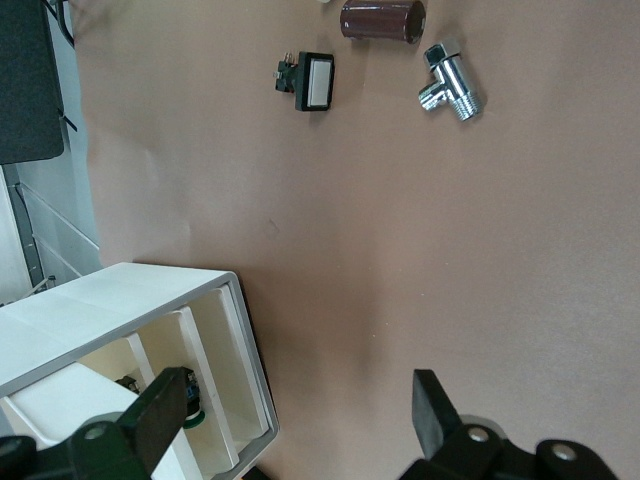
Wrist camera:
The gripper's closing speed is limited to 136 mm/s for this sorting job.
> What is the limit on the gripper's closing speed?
136 mm/s
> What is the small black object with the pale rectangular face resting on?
The brownish surface
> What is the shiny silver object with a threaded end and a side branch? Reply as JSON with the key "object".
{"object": "metal pipe fitting or valve"}
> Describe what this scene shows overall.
A brownish, slightly shiny surface holds a few small loose parts near the top, including a shiny metal fitting, a dark brown cylinder and a small black piece with a pale face. A white divided container with grey edges sits at the lower left, and black gripper fingers reach in from the bottom.
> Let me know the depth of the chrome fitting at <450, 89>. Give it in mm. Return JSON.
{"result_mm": 283}
